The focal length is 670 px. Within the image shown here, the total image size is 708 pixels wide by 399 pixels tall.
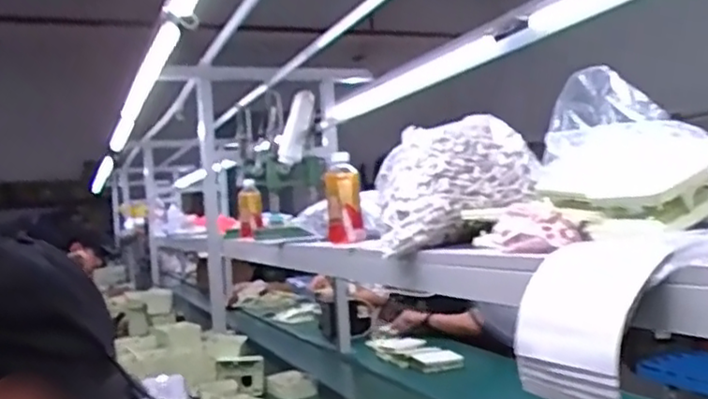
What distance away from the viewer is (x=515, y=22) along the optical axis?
1723 millimetres

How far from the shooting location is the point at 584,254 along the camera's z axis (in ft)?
2.185

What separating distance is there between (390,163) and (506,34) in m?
0.828

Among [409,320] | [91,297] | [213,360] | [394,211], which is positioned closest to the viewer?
[91,297]

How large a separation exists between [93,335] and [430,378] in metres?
1.540

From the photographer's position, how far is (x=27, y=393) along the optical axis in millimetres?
577

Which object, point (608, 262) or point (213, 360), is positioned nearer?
point (608, 262)

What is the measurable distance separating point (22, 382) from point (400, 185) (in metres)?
0.559

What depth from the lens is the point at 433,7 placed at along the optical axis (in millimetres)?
2095

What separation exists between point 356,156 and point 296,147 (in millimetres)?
499

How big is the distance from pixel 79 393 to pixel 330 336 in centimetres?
203.9

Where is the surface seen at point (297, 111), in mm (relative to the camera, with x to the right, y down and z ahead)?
(-152, -234, 1800)

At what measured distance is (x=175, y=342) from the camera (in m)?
2.028

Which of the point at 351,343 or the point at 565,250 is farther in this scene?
the point at 351,343

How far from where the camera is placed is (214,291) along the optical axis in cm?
222.2

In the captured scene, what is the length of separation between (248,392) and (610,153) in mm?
1358

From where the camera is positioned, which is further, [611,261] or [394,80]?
[394,80]

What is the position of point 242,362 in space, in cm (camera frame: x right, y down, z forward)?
(-32.5, 47.4, 195.2)

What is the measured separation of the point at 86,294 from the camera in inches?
23.44

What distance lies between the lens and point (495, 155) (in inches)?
38.61

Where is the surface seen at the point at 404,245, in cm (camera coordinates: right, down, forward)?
(7.0, 6.5, 94.7)

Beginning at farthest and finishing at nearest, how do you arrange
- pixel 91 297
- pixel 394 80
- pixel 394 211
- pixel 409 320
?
1. pixel 409 320
2. pixel 394 80
3. pixel 394 211
4. pixel 91 297

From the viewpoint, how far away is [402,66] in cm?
231.4
